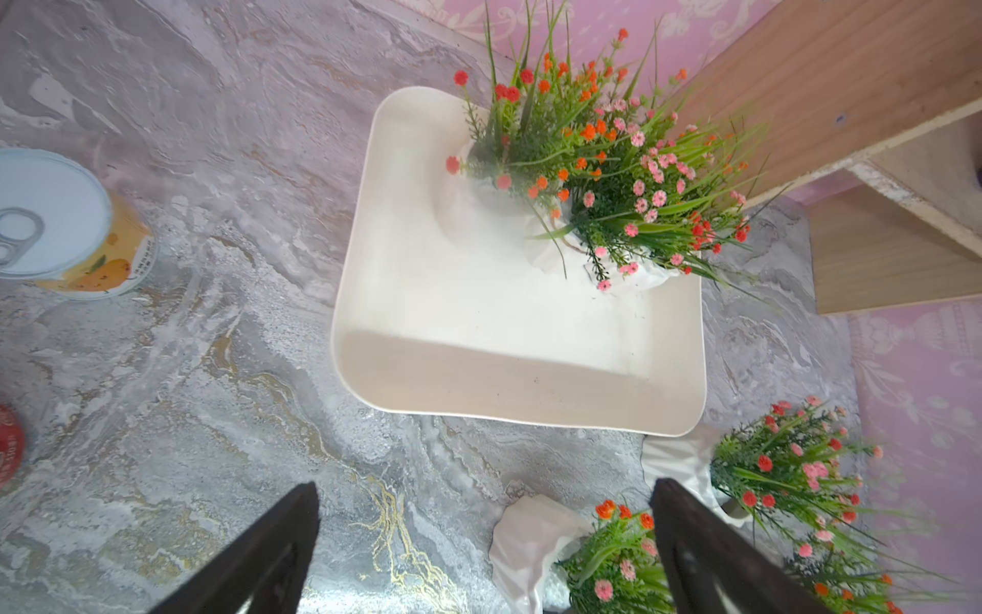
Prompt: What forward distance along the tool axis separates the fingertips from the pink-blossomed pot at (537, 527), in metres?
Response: Roughly 0.114 metres ahead of the tips.

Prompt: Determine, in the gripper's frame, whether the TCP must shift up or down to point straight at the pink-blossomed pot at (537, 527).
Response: Move down.

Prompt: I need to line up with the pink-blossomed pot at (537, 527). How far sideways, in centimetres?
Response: Looks like 4.2 centimetres to the right.

